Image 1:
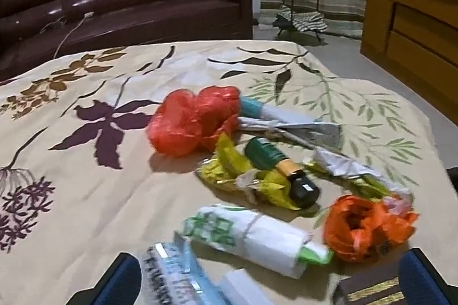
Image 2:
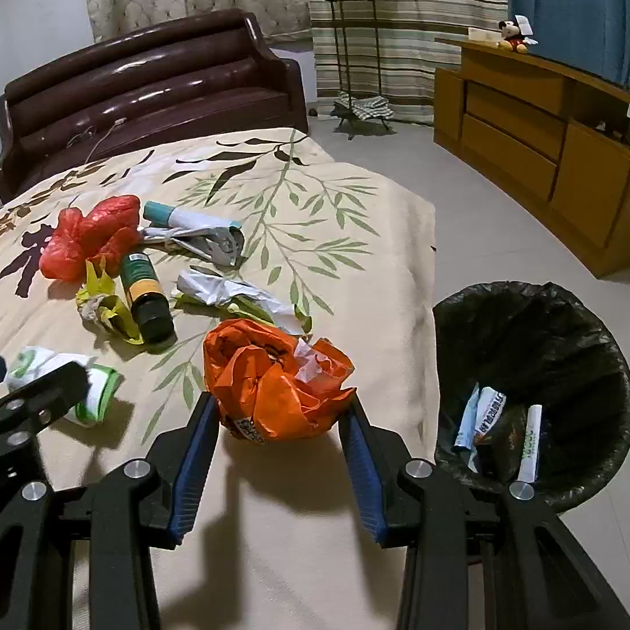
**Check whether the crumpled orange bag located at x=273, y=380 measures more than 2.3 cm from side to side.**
yes

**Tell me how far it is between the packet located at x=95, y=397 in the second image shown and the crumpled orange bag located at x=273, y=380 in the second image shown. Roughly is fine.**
It's about 9 cm.

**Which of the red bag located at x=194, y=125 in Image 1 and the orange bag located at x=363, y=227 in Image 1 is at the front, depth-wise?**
The orange bag is in front.

